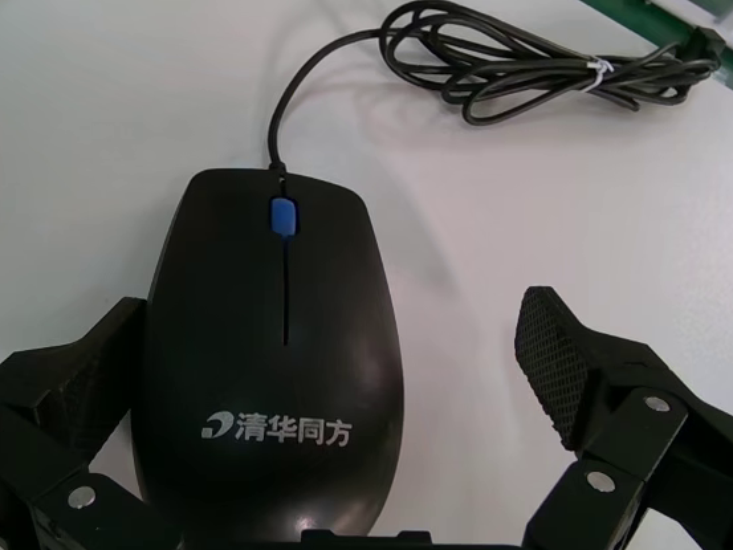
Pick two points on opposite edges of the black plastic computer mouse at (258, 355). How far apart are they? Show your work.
True size ≈ 5.7 cm
Edge pixels: (145, 355), (399, 355)
Apparent size = 399 - 145 = 254 px
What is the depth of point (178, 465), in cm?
11.4
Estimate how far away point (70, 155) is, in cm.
17.6
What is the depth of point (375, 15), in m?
0.24
